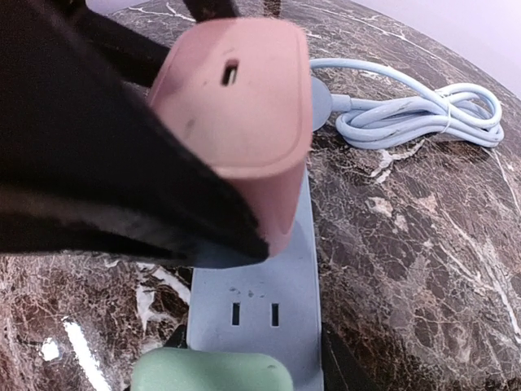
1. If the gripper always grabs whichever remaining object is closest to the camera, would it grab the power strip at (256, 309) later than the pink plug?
yes
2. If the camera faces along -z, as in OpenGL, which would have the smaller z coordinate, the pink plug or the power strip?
the power strip
